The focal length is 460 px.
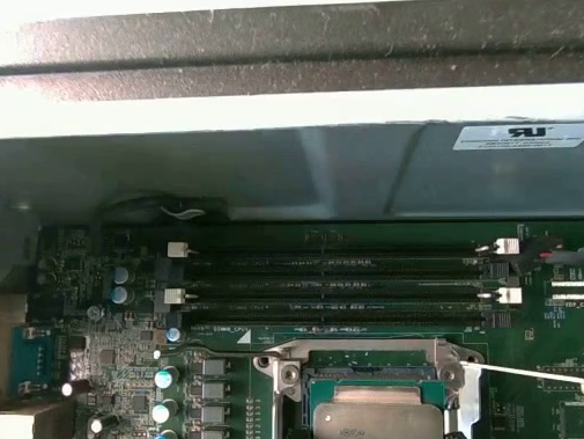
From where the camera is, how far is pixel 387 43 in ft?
0.22

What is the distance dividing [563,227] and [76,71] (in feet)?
0.67

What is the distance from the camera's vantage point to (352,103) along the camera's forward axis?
65mm

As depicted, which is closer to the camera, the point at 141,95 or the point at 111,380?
the point at 141,95

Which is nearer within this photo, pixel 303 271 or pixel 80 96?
pixel 80 96

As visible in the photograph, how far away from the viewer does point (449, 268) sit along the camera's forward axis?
0.663 feet

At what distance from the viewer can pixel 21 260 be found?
192 millimetres

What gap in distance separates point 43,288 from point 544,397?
0.24m

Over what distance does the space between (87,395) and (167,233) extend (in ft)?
0.28

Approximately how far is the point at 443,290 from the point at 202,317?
110 millimetres

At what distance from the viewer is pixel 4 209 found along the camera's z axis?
17.8 cm

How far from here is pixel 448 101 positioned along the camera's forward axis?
6.4 cm

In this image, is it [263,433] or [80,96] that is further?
[263,433]

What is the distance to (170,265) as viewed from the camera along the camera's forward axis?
0.705ft

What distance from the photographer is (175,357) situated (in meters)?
0.21

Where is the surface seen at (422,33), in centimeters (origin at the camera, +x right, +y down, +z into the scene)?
(1.9, -2.7, 6.6)

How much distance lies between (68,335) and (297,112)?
202 millimetres

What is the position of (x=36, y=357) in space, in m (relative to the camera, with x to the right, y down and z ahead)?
(-0.120, 0.065, 0.218)

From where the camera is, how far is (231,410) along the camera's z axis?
0.21 meters

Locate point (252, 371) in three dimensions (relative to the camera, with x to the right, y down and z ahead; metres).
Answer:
(-0.018, 0.069, 0.208)
